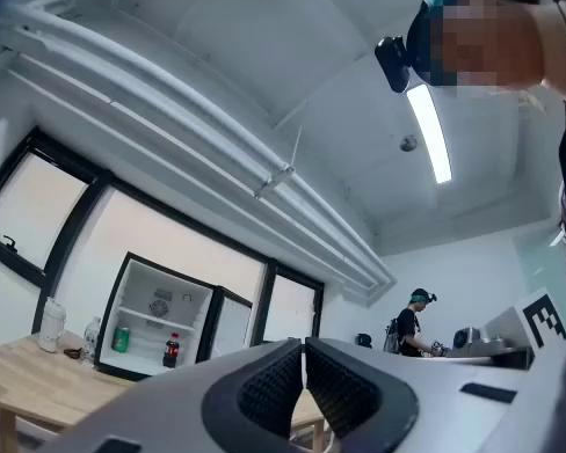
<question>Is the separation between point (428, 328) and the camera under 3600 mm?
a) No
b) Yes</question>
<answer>b</answer>
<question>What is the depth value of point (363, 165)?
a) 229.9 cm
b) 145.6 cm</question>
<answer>a</answer>
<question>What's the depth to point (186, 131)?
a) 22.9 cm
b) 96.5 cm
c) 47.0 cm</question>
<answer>b</answer>
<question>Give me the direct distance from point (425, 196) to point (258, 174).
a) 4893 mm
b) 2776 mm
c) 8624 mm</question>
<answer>b</answer>
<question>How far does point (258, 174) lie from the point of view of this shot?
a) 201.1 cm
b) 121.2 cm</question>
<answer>b</answer>
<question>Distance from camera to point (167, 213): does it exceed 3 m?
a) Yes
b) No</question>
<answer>b</answer>
